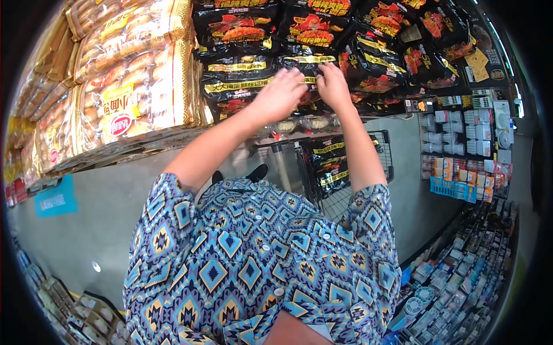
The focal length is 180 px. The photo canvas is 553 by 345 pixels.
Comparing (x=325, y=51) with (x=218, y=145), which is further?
(x=325, y=51)

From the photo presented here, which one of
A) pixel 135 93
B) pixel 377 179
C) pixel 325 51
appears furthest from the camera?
pixel 325 51

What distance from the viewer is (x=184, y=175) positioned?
28.1cm

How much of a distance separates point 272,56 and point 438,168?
258.6 centimetres

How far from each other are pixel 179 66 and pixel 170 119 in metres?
0.11

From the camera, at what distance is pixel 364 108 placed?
2.201ft

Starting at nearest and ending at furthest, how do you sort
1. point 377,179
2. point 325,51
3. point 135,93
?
point 135,93 → point 377,179 → point 325,51

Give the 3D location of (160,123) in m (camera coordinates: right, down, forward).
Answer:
(-0.220, -0.094, 0.282)

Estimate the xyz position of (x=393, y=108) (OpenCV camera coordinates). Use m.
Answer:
(0.584, -0.312, 0.683)

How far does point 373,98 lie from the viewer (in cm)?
60.9

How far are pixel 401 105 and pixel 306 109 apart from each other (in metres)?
0.53

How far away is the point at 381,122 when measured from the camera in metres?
1.71

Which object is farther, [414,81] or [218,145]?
[414,81]

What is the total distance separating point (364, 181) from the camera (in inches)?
14.64

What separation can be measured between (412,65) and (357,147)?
1.208 feet

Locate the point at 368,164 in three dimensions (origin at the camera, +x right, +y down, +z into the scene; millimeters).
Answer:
(216, -19, 370)

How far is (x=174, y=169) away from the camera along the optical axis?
276 mm

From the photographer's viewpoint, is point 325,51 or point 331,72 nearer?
point 331,72

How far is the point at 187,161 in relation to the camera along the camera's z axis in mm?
284

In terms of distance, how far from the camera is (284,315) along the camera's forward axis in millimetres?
147

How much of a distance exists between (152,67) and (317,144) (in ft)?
2.42

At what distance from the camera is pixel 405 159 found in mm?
1923

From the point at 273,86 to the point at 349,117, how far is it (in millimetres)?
193
